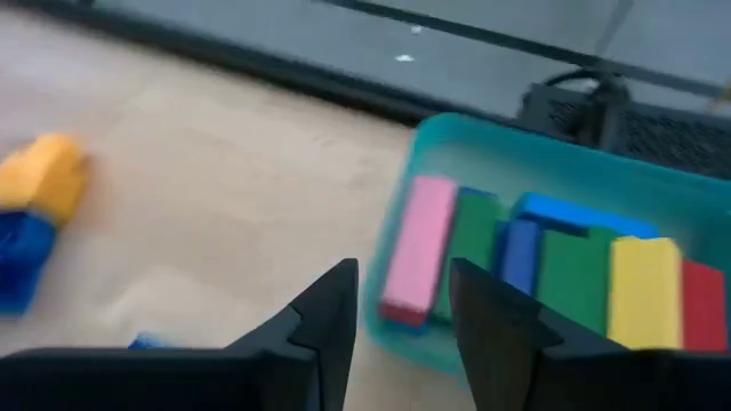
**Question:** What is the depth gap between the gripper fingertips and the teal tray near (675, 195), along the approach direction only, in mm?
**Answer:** That'd be 92 millimetres.

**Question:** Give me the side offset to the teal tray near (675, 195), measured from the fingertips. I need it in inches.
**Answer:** My estimate is 6.1 inches to the right.

